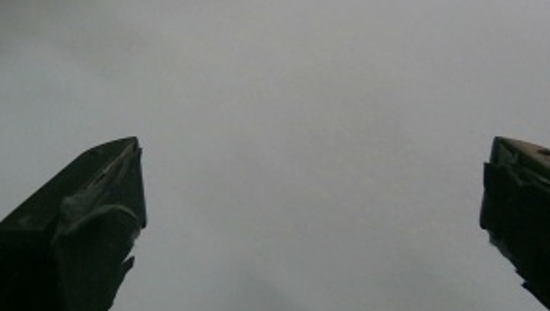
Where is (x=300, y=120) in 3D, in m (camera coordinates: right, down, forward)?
(0.015, -0.021, 0.243)

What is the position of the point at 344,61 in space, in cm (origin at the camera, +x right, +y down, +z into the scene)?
(4.5, -6.1, 26.5)

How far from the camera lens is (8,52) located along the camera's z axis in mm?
288

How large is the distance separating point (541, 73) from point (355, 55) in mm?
114

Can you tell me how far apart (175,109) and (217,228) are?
0.276ft

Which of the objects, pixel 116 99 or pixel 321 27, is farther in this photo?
pixel 321 27

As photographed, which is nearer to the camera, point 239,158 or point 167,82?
point 239,158

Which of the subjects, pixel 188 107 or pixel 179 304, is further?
pixel 188 107

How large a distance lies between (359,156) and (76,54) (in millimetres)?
205

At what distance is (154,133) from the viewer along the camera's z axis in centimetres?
24.5

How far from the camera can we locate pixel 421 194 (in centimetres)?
21.4

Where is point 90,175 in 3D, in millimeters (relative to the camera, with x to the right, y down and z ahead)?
(-34, 4, 76)

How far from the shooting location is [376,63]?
26.2cm

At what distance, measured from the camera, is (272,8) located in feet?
0.972

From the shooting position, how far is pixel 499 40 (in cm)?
26.6

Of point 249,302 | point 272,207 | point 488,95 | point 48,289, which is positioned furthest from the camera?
point 488,95

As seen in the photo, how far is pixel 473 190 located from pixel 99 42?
258 mm

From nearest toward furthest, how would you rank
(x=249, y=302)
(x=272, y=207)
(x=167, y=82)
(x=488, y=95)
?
(x=249, y=302)
(x=272, y=207)
(x=488, y=95)
(x=167, y=82)

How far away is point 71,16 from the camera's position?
305 mm

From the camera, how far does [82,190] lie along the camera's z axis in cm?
7.1

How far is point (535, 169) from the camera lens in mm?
78

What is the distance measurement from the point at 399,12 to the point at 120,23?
7.92 inches

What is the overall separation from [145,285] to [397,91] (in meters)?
0.177
